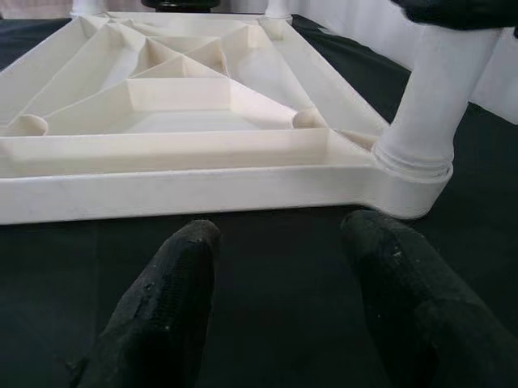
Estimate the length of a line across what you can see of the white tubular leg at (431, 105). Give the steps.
Actual size ≈ 8.6 cm
Edge pixels: (406, 174), (459, 31)
Size in the image = sqrt((459 - 406)^2 + (174 - 31)^2) = 153 px
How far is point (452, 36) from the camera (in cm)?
17.2
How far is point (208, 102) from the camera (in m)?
0.325
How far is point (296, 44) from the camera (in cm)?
49.4
